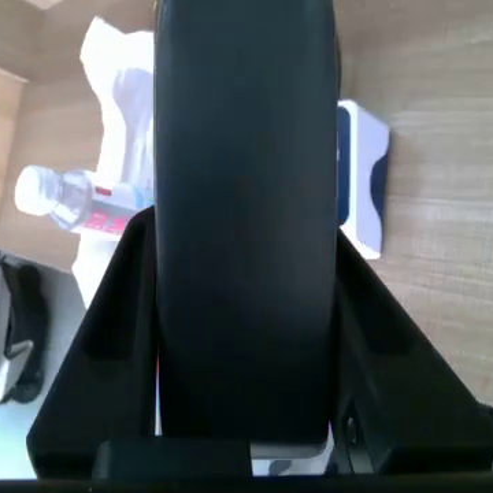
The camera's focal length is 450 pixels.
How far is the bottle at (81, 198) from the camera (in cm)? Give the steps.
Real size: about 5.4 cm
Edges: (71, 230), (90, 171)
Apparent size = sqrt((90 - 71)^2 + (230 - 171)^2) = 62 px
Depth = focal length * real size / apparent size = 450 * 5.4 / 62 = 39.2 cm
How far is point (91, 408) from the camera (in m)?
0.071
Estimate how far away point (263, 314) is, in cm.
8.6
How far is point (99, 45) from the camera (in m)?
0.469
